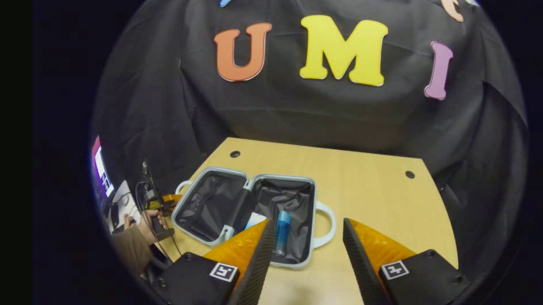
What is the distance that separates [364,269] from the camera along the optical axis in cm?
7.0

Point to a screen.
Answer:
(101,176)

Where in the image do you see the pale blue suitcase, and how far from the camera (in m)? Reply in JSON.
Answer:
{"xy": [207, 208], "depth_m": 0.546}

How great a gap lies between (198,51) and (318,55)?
2.309 ft

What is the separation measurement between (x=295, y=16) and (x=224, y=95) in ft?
1.949

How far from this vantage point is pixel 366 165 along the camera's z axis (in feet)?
2.399

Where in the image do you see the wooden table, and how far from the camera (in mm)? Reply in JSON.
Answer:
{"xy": [377, 196], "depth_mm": 570}

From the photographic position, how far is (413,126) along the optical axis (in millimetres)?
650

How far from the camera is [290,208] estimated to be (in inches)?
22.04

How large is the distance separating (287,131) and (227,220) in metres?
0.589

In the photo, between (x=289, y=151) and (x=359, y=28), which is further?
(x=289, y=151)

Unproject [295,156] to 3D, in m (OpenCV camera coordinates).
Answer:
(0.110, 0.023, 0.836)

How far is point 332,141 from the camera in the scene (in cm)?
84.4

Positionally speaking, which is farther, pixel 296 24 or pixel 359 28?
pixel 296 24

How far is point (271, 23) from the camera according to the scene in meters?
0.629

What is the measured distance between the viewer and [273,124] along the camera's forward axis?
0.920m

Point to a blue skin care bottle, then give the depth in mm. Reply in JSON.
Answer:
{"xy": [282, 231], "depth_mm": 471}

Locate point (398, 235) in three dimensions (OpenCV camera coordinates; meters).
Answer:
(0.385, 0.313, 0.415)

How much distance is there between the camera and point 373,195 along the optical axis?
58.0cm

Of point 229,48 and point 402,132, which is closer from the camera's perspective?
point 402,132

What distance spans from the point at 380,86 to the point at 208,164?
868 millimetres
